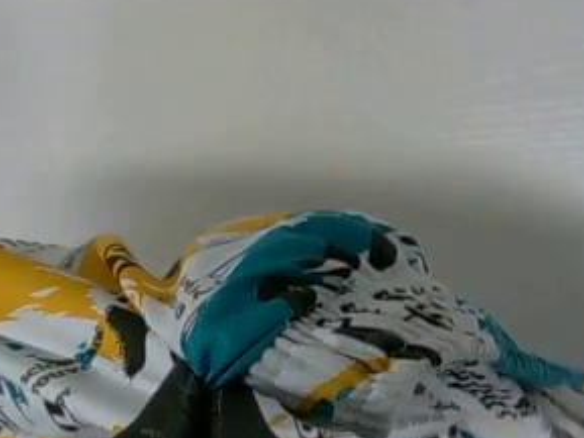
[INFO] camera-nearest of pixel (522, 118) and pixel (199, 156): Pixel (522, 118).
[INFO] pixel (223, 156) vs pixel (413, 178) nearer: Pixel (413, 178).
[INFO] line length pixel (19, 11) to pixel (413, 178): 44 centimetres.
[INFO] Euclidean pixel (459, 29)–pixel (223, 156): 18 centimetres.
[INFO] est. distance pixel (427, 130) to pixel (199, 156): 18 centimetres.
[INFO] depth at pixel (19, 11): 70 centimetres.
